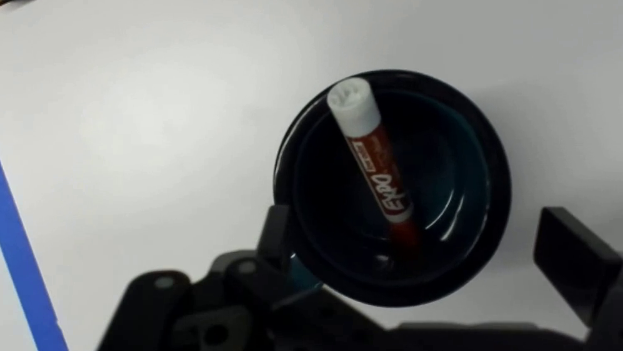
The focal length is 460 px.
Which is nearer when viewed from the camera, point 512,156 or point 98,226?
point 512,156

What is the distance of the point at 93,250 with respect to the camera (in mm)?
331

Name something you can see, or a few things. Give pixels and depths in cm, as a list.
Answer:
- red-brown marker (378, 164): 20.4 cm

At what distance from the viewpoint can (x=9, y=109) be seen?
1.094 feet

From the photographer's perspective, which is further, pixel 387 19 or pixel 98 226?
pixel 98 226

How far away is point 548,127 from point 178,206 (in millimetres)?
243

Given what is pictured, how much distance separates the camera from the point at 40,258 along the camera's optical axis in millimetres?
338

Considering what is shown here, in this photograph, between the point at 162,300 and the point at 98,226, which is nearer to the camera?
the point at 162,300

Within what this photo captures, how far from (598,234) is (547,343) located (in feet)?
0.72

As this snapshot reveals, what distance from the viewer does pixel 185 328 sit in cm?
10.7

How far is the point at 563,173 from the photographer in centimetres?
27.1

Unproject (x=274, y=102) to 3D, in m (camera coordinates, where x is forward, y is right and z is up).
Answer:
(0.299, -0.024, 0.048)

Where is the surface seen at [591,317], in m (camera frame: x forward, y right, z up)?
(0.125, 0.078, -0.039)

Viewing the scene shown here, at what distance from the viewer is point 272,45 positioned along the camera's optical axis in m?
0.30

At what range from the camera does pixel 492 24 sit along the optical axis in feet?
0.89

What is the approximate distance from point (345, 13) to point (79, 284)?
264mm

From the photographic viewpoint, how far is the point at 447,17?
0.28 meters

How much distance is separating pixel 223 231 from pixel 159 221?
0.05 meters
